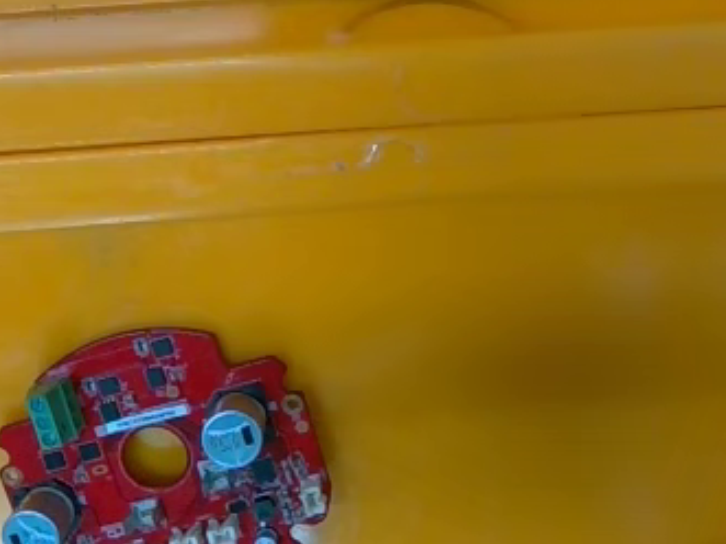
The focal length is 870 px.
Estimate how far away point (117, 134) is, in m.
0.156
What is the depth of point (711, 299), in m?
0.238
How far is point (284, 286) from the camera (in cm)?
23.5
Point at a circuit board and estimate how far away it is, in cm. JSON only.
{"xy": [224, 538], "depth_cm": 24.6}
